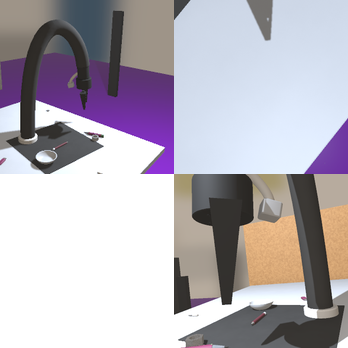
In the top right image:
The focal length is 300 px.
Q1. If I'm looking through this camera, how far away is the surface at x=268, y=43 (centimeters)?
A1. 21.7 cm

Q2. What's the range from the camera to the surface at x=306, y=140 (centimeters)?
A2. 23.7 cm

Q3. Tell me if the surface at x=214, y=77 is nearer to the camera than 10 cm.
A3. no

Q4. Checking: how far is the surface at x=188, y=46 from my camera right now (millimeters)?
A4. 211 mm

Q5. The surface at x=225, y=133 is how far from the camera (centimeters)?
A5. 22.8 cm

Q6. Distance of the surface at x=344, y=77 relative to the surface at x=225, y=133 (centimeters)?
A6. 9.8 cm

